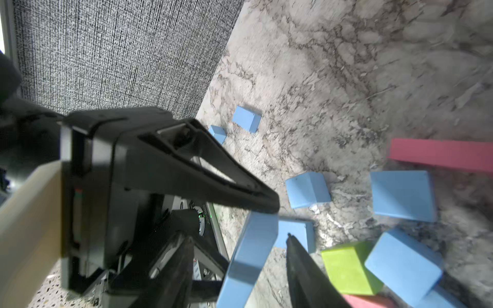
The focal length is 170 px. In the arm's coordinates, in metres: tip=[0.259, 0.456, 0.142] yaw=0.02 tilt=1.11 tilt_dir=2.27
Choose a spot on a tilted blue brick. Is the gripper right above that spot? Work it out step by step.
Tilted blue brick: at (248, 256)
Where the gripper would land: (343, 232)
Gap right in the picture ≈ 0.009 m, ignoring height (the point only appears left of the landing spot because of the viewpoint)
Gap up in the picture ≈ -0.002 m
Picture right, in the arm's axes = (cos(yaw), sin(yaw)) = (cos(0.02), sin(0.02)) = (1.000, 0.020)
Picture up, in the arm's axes = (-sin(yaw), cos(yaw)) = (-0.020, 1.000)
Move = gap right · picture right + gap up · picture up = 0.009 · (1.000, 0.020) + (-0.002) · (-0.020, 1.000) = (0.009, -0.002) m
Goal = tip + move = (0.259, 0.456) + (0.009, -0.002) = (0.268, 0.454) m
Distance to move = √(0.009² + (-0.002)²) = 0.009 m
Lined up (within 0.02 m)? 0.009 < 0.02, so yes
